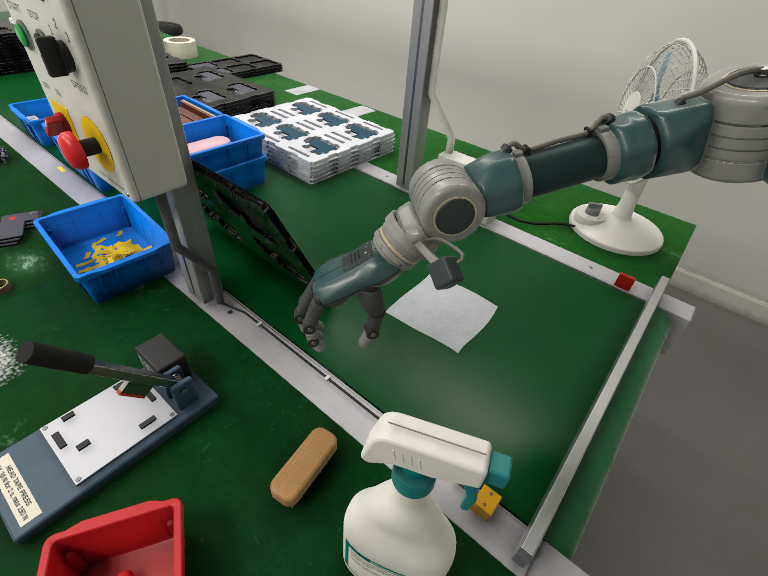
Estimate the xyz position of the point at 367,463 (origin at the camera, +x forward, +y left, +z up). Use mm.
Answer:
(533, 21, -223)

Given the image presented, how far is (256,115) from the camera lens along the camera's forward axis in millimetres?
1267

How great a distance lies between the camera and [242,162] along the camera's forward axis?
0.983 meters

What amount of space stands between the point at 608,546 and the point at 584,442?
90.9cm

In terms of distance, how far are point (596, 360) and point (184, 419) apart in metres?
0.631

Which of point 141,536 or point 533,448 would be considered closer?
point 141,536

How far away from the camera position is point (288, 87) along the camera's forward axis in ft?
5.422

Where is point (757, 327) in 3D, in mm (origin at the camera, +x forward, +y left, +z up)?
(1907, -1701, -180)

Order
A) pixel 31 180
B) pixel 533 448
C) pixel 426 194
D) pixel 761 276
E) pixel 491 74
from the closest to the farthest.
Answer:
pixel 426 194 < pixel 533 448 < pixel 31 180 < pixel 761 276 < pixel 491 74

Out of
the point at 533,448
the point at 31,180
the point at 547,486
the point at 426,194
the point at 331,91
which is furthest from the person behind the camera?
the point at 331,91

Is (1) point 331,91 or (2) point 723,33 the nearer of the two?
(2) point 723,33

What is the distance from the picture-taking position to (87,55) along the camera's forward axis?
390 mm

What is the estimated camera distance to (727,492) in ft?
4.311

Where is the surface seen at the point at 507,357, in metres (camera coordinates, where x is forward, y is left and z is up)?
(0.685, -0.202, -0.114)

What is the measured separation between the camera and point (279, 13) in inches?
115.49

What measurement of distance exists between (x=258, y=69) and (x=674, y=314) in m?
1.705

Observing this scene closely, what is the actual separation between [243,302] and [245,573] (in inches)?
16.50

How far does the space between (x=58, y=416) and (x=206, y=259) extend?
28.8 centimetres

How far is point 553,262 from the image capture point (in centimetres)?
89.4

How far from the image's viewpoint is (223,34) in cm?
342.8

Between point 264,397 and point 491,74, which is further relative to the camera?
point 491,74

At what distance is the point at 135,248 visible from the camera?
82.0 cm

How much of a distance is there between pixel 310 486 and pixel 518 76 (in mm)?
2208
